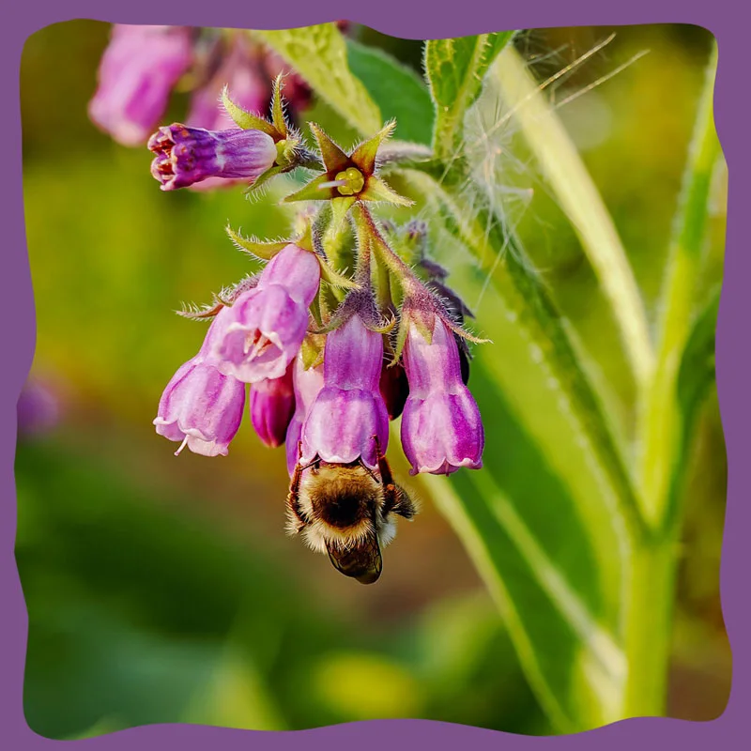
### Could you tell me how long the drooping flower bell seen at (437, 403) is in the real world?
17 millimeters

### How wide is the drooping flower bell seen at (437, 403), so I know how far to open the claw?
8 millimeters

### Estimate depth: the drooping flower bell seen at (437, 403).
165 millimeters

